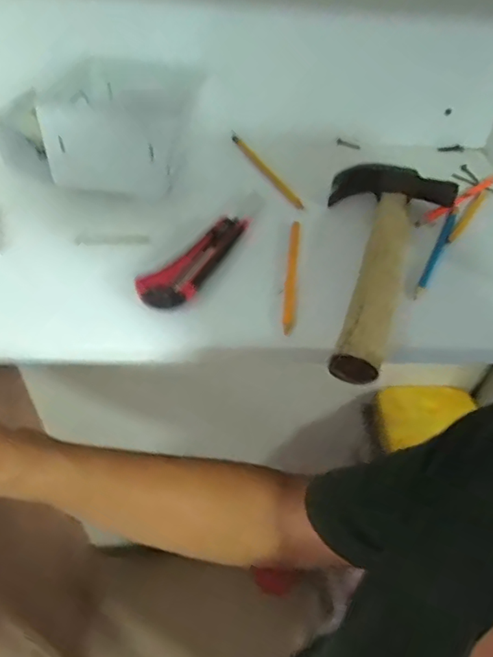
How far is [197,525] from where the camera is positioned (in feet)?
1.38

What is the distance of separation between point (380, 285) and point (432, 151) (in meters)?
0.28

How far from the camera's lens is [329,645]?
46.9 centimetres

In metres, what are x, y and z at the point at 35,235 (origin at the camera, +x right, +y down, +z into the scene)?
(-0.192, -0.085, 0.473)

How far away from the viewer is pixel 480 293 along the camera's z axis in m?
0.47

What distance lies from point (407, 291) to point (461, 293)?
0.06 metres

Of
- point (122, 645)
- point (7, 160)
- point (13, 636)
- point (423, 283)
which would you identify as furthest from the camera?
point (122, 645)

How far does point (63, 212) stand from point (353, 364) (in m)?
0.31

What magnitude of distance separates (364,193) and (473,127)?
0.631 ft

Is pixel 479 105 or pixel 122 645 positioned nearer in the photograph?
pixel 479 105

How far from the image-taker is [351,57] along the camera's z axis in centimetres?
54.1

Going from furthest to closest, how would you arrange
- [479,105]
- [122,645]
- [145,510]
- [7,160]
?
[122,645] > [479,105] > [7,160] > [145,510]

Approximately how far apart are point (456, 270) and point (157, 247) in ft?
0.92

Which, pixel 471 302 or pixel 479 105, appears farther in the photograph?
pixel 479 105

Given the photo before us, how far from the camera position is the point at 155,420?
1.11 metres

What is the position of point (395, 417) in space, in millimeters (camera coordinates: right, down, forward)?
(288, 172, 1006)

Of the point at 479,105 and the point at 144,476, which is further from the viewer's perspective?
the point at 479,105

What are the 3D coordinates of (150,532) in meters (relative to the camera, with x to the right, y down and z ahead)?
(-0.077, 0.164, 0.417)

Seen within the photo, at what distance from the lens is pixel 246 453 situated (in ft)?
3.79

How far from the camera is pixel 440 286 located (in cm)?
46.2

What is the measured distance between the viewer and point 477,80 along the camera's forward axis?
538 mm

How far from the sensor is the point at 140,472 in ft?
1.34

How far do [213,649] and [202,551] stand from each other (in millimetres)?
1493
